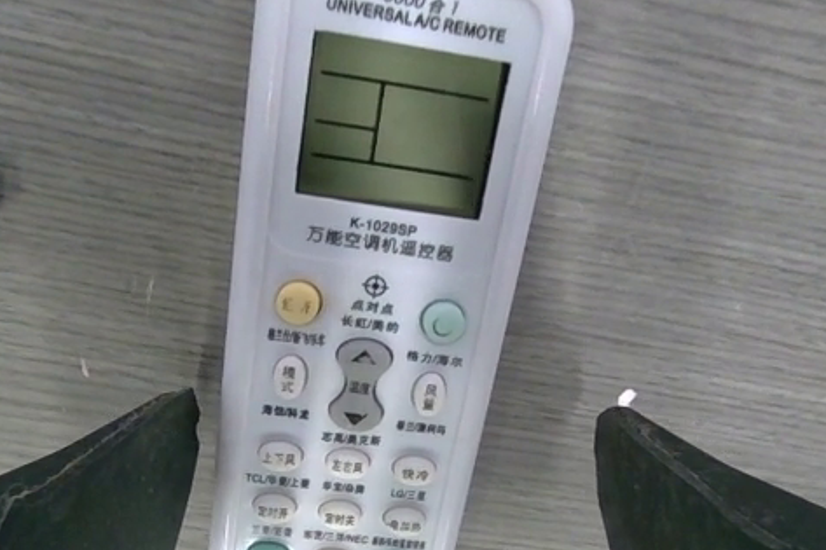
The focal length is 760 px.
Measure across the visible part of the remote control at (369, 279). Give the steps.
Real span ≈ 4.8 cm
Opposite edges: (233, 266), (512, 294)
Span in pixels = sqrt((512 - 233)^2 + (294 - 266)^2) = 280 px
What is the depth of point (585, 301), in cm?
15.6
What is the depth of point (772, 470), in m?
0.17
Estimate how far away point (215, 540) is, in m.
0.15
